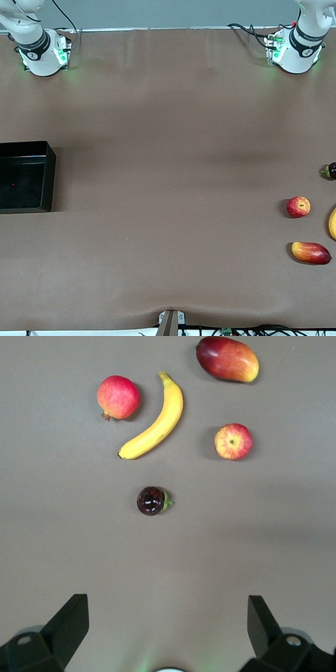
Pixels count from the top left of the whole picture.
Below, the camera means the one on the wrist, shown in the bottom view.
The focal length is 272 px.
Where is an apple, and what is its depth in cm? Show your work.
Location: (233, 441)
Edges: (214, 441), (252, 441)
Span in the image = 252 - 214 = 38 px
Physical span ≈ 7.0 cm
Distance = focal length * physical span / span in the image = 272 * 7.0 / 38 = 50.1 cm
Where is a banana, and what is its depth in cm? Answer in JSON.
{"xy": [158, 421], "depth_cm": 53.4}
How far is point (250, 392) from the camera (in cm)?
54.1
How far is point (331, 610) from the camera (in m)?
0.626
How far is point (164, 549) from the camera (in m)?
0.628
